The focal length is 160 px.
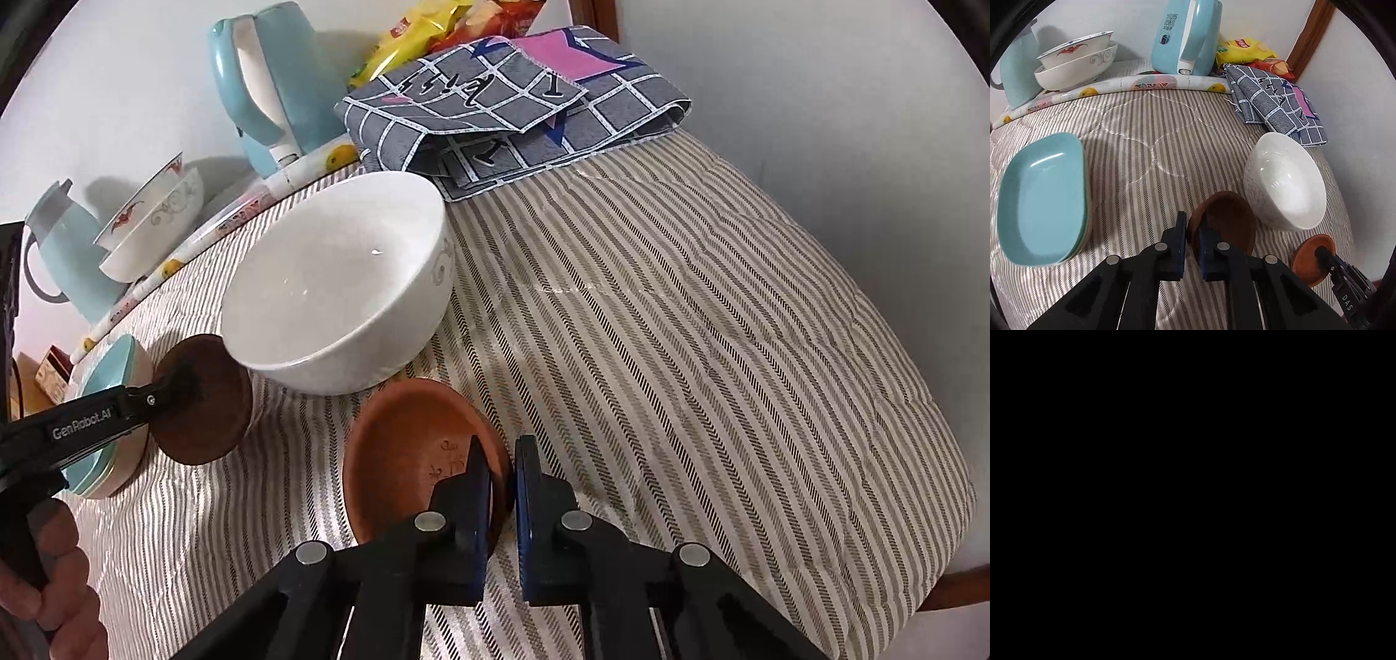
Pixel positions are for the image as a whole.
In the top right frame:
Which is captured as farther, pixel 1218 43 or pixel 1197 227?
pixel 1218 43

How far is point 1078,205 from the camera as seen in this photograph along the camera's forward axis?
0.341 feet

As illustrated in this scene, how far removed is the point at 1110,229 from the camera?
0.134 meters

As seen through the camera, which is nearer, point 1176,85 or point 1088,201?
point 1088,201

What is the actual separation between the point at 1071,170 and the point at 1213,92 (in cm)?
28.5

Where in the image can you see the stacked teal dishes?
(1040, 198)

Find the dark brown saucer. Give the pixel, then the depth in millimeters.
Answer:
[1225,221], 131 millimeters

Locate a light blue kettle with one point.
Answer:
[1185, 35]

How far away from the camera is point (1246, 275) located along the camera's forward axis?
0.054 m

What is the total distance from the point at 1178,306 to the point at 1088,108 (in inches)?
11.89

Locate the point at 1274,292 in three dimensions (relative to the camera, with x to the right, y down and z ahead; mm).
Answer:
(33, 46, 42)

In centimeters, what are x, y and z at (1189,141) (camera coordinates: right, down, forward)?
(-0.1, -4.7, 20.8)

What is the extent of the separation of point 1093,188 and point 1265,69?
43.5 centimetres

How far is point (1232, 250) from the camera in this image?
0.073 metres

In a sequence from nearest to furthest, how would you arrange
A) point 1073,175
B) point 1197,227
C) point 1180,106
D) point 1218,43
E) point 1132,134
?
point 1197,227 → point 1073,175 → point 1132,134 → point 1180,106 → point 1218,43

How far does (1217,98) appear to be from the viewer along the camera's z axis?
27.9 cm

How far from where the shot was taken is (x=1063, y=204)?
12.1cm

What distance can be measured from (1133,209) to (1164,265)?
95mm

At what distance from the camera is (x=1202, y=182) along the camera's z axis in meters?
0.181

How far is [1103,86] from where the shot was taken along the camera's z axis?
20.8 centimetres
